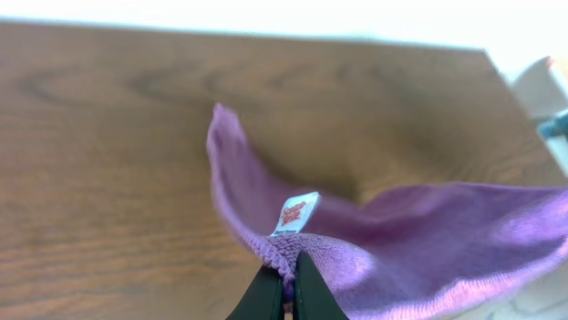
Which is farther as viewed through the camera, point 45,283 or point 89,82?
point 89,82

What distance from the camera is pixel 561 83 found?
90.4cm

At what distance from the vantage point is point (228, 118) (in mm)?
411

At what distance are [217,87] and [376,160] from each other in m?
0.275

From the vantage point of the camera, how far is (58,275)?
27.6cm

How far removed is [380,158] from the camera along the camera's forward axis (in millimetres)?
491

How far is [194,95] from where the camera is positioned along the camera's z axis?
409 millimetres

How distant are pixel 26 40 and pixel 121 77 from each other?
11.0 cm

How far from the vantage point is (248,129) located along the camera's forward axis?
41.8cm

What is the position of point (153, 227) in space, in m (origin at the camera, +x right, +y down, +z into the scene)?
(-0.142, 0.074, 0.323)

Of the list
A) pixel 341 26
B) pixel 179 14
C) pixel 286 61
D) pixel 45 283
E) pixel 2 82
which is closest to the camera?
pixel 45 283

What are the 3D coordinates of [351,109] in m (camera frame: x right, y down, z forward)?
(0.117, -0.087, 0.513)

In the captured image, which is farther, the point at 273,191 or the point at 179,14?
the point at 179,14

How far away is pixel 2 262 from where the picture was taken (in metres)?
0.266

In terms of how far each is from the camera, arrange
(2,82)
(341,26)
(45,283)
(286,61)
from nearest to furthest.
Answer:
(45,283)
(2,82)
(286,61)
(341,26)

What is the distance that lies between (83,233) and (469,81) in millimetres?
813

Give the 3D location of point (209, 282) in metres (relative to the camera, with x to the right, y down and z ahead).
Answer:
(-0.081, 0.133, 0.321)

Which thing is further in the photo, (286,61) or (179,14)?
(286,61)

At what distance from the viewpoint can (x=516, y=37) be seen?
80.2cm

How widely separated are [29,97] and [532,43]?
117.0 cm

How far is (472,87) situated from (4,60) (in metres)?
0.854

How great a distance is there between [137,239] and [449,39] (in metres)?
0.790

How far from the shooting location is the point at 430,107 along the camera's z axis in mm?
602
